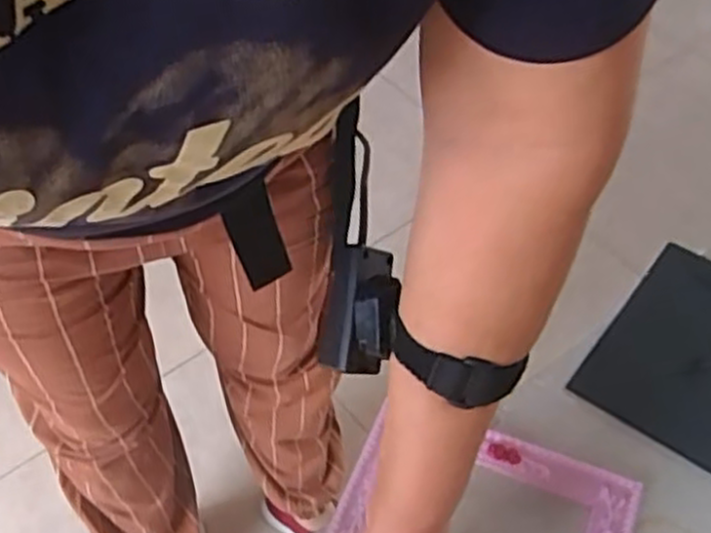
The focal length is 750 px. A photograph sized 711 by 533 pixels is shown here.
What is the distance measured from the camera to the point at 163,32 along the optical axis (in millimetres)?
225

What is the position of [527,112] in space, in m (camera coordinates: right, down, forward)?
(0.065, -0.056, 0.307)

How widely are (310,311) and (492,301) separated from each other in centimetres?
39.9

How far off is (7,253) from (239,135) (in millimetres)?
322

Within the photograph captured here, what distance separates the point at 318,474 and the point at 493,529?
0.453 m

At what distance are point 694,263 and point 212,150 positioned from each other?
22.50 inches

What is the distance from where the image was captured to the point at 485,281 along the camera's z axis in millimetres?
349

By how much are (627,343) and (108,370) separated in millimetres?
448

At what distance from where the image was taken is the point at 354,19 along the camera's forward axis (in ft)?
0.776

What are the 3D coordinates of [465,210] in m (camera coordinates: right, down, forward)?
(0.047, -0.021, 0.339)

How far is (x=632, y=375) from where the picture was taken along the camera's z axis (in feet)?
2.047

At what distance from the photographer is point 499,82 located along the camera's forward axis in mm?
303

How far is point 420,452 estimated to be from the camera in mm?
384

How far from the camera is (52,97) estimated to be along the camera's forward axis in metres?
0.229

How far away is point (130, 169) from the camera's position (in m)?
0.262

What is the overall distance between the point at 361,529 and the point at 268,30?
39.0 cm

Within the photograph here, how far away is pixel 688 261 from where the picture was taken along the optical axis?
714 millimetres

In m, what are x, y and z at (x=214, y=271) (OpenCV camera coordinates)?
(-0.123, 0.008, 0.656)
